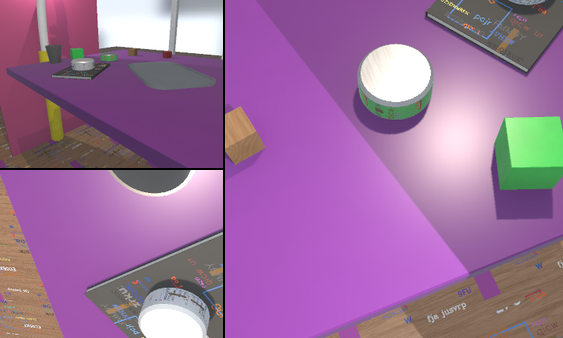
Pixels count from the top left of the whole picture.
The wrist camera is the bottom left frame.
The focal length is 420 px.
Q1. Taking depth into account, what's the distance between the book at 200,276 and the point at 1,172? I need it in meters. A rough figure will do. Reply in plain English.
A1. A straight line from the book at 200,276 to the point at 1,172 would be 0.25m long.

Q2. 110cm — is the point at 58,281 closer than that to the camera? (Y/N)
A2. Y.

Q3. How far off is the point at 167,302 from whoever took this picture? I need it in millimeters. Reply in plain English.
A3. Seen from the camera, the point at 167,302 lies at a depth of 480mm.

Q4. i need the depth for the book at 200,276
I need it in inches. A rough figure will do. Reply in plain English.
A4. The book at 200,276 is at a depth of 19in.

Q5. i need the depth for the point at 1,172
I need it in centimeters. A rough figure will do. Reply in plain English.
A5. The range from the camera to the point at 1,172 is 48cm.

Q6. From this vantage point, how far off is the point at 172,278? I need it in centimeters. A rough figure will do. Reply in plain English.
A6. Measured from the camera, the point at 172,278 is 49cm away.

